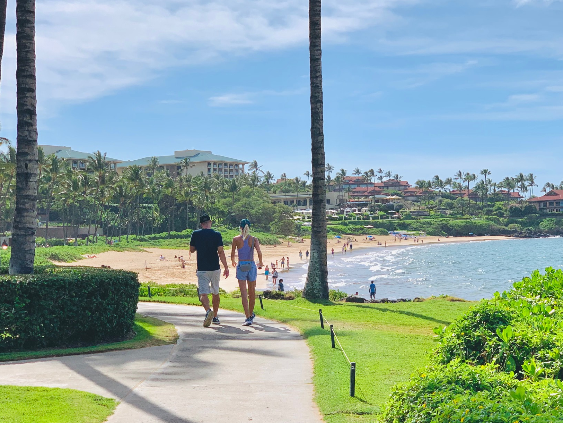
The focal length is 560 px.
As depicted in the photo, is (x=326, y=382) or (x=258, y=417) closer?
(x=258, y=417)

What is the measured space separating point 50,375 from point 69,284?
1.80 m

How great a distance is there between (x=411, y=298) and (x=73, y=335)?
85.9 ft

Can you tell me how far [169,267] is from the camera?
163 feet

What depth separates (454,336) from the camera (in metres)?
4.46

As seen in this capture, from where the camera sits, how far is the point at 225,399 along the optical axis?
5.54 metres

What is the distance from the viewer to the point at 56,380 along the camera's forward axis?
603 centimetres

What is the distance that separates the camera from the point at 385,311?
13121 millimetres

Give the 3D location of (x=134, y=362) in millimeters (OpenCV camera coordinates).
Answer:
(-1827, 1879, 7057)

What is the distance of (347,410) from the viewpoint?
5120mm

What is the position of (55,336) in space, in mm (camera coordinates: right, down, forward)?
(-3079, 1697, 7713)

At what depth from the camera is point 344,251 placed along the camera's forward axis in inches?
3051

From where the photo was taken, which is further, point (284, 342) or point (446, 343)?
point (284, 342)

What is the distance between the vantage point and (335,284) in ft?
138

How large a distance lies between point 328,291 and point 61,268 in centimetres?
830

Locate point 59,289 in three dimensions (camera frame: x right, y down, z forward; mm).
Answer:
(-3028, 1061, 7714)

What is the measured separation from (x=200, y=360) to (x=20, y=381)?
2.16 meters

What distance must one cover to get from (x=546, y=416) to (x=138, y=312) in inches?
429

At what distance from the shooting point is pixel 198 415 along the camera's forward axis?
16.4ft

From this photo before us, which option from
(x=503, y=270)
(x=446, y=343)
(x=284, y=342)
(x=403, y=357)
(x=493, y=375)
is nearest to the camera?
(x=493, y=375)

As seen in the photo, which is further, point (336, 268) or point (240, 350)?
point (336, 268)

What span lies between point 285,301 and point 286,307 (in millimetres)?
1780

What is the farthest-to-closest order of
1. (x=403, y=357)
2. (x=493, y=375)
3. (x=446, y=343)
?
(x=403, y=357), (x=446, y=343), (x=493, y=375)
